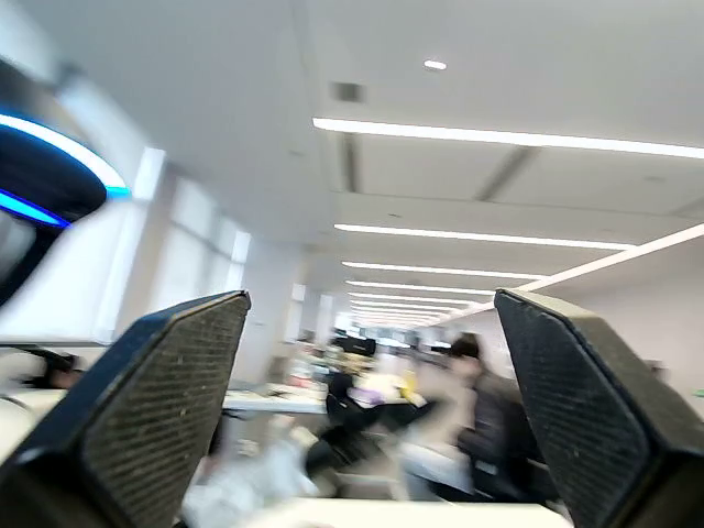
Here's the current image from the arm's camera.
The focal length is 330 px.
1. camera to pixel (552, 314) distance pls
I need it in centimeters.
Its depth is about 7.1cm.
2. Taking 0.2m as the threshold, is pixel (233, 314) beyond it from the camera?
no
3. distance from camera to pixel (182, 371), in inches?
Estimated at 2.6in.
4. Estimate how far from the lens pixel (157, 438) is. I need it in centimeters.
It's 6.1cm away.
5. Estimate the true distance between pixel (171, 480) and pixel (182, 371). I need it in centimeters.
~2.1cm
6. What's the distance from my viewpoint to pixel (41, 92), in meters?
It's 0.148m away.
